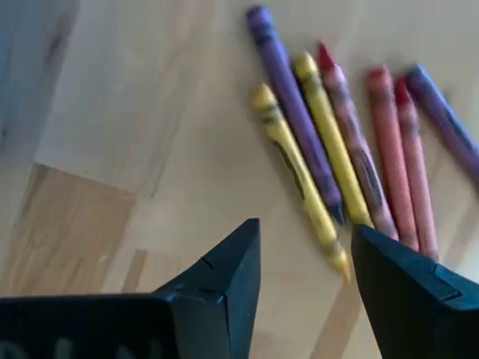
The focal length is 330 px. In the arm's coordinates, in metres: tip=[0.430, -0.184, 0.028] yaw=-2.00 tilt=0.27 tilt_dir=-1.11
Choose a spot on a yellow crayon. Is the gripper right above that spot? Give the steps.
Yellow crayon: pixel (265, 104)
Where the gripper would land: (297, 213)
Error right in the image: about -0.014 m
Error up in the image: about 0.044 m
Image right, in the arm's axes = (cos(yaw), sin(yaw)) = (cos(-2.00), sin(-2.00)) = (-0.416, -0.909)
Image up, in the arm's axes = (-sin(yaw), cos(yaw)) = (0.909, -0.416)
Move = error right * image right + error up * image up = -0.014 * (-0.416, -0.909) + 0.044 * (0.909, -0.416) = (0.046, -0.006) m
Target = tip + move = (0.430, -0.184) + (0.046, -0.006) = (0.476, -0.190) m
Distance to move = sqrt(0.046^2 + (-0.006)^2) = 0.046 m
Lined up (within 0.02 m)? 0.046 >= 0.02, so no
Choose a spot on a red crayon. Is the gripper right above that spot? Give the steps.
Red crayon: pixel (379, 78)
Where the gripper would land: (297, 213)
Error right in the image: about 0.032 m
Error up in the image: about 0.055 m
Image right, in the arm's axes = (cos(yaw), sin(yaw)) = (cos(-2.00), sin(-2.00)) = (-0.416, -0.909)
Image up, in the arm's axes = (-sin(yaw), cos(yaw)) = (0.909, -0.416)
Move = error right * image right + error up * image up = 0.032 * (-0.416, -0.909) + 0.055 * (0.909, -0.416) = (0.037, -0.052) m
Target = tip + move = (0.430, -0.184) + (0.037, -0.052) = (0.467, -0.236) m
Distance to move = sqrt(0.037^2 + (-0.052)^2) = 0.064 m
Lined up (within 0.02 m)? 0.064 >= 0.02, so no
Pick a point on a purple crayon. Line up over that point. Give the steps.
Purple crayon: pixel (423, 90)
Where the gripper would land: (297, 213)
Error right in the image: about 0.051 m
Error up in the image: about 0.051 m
Image right, in the arm's axes = (cos(yaw), sin(yaw)) = (cos(-2.00), sin(-2.00)) = (-0.416, -0.909)
Image up, in the arm's axes = (-sin(yaw), cos(yaw)) = (0.909, -0.416)
Move = error right * image right + error up * image up = 0.051 * (-0.416, -0.909) + 0.051 * (0.909, -0.416) = (0.025, -0.068) m
Target = tip + move = (0.430, -0.184) + (0.025, -0.068) = (0.455, -0.252) m
Distance to move = sqrt(0.025^2 + (-0.068)^2) = 0.072 m
Lined up before the move (within 0.02 m)? 0.072 >= 0.02, so no
